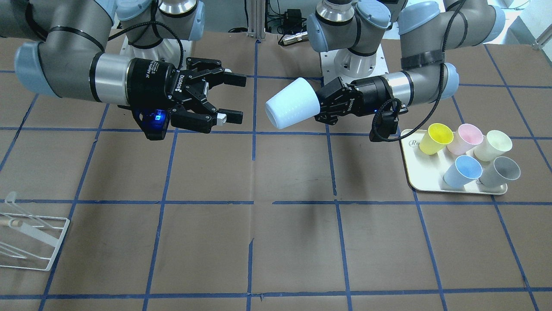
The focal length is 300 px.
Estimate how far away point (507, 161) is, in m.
0.877
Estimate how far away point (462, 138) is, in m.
0.911
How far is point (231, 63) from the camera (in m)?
1.121
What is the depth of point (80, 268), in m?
0.741
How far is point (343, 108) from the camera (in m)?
0.614
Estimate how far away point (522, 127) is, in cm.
103.5
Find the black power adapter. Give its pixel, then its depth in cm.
(291, 20), 226.4 cm
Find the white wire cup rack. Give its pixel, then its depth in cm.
(32, 242), 76.6 cm
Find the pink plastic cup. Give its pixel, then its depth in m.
(467, 136), 0.943 m
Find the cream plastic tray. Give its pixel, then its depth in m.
(425, 172), 0.916 m
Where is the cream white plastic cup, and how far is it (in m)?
(496, 143), 0.939 m
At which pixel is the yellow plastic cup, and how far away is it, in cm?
(434, 140), 89.9 cm
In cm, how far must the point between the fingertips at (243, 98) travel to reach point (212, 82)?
6.3
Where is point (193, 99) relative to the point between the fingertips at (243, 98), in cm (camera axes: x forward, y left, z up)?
-3.7, 7.2, -0.9
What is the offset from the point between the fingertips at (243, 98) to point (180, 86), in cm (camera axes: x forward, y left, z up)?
-2.8, 9.5, 1.4
